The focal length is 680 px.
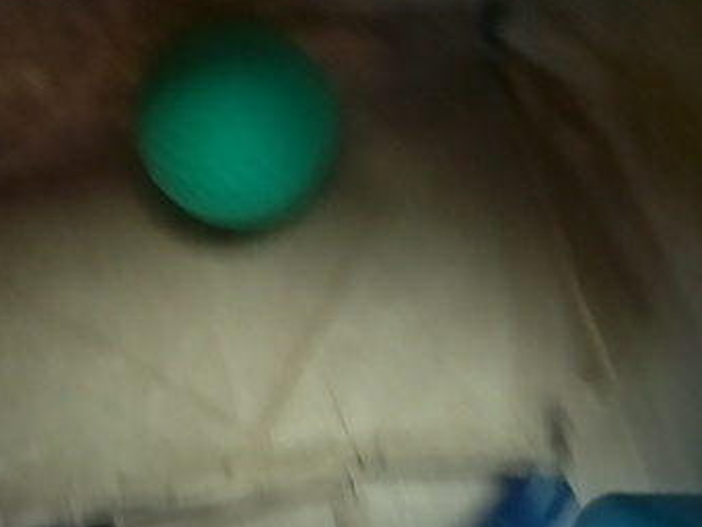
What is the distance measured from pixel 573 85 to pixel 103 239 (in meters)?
0.107

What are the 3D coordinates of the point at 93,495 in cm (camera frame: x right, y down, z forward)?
(-4.9, 4.4, 12.2)

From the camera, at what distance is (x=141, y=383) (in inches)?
5.32

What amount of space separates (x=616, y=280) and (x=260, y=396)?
7.7 centimetres

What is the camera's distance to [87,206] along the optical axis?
0.151 metres

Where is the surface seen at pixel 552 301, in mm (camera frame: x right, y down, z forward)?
(42, 8, 146)

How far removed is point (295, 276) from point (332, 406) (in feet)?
0.096

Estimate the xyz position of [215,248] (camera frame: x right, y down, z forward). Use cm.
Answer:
(-3.0, -0.4, 14.9)

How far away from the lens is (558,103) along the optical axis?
0.516 ft

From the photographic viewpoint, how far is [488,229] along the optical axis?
15.2 cm

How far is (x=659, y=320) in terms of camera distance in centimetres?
14.3

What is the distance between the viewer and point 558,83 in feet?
0.511

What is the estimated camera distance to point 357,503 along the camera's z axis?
129 mm

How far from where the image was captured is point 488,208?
0.154 m

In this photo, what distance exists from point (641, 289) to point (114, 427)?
0.111 meters

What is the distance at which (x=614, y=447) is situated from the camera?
5.33 inches

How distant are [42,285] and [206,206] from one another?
0.044m
